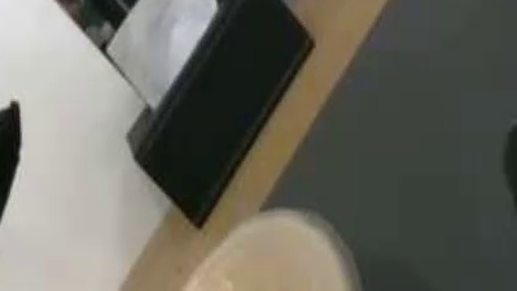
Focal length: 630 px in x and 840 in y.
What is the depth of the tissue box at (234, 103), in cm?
61.0
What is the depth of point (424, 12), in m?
0.497
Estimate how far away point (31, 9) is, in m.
0.759
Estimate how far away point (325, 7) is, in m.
0.699
